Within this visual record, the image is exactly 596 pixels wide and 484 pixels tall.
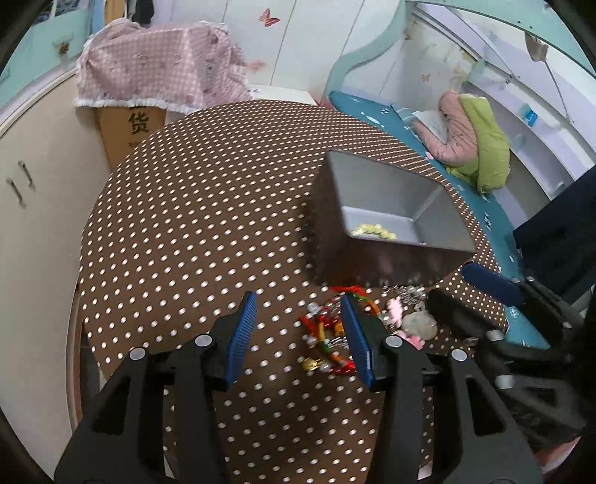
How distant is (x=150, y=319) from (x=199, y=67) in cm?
96.2

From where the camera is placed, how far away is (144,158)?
21.9 cm

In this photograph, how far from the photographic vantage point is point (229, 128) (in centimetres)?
29.0

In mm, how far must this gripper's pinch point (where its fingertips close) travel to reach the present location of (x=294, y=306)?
42

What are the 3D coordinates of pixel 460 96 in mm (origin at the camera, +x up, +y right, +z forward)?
(886, 1003, 935)

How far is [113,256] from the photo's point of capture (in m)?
0.15

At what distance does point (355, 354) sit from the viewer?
85mm

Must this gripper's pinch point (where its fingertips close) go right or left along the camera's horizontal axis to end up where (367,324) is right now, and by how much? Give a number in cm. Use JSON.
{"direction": "right", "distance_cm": 3.0}

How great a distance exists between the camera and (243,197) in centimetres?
22.0

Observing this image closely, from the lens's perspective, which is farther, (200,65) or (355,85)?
(355,85)

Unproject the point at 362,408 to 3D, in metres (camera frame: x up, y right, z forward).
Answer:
(-0.125, 0.048, 0.131)

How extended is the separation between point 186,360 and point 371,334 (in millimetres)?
70

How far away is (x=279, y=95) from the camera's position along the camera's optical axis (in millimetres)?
1196

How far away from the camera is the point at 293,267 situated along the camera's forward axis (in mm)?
189

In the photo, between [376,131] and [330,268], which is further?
[376,131]

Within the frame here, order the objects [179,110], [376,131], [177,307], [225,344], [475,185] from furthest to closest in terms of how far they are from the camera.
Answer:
1. [475,185]
2. [179,110]
3. [376,131]
4. [177,307]
5. [225,344]

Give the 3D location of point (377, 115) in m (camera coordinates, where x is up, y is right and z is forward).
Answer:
(0.814, 0.517, 1.270)

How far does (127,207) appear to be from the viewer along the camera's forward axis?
0.18 meters

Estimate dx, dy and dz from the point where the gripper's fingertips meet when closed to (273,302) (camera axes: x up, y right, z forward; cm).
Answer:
(-1.2, -1.8, 3.6)

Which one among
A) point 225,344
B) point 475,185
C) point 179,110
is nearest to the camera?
point 225,344

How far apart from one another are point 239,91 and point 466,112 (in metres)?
1.32

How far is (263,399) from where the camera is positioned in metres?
0.12

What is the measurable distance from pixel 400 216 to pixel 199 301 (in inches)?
9.31

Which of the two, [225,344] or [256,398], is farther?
[256,398]

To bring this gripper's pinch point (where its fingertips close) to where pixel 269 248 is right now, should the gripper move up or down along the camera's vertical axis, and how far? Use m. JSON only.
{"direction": "up", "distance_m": 0.028}

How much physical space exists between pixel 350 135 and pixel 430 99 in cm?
173.2

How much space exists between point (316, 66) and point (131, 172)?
149.7 centimetres
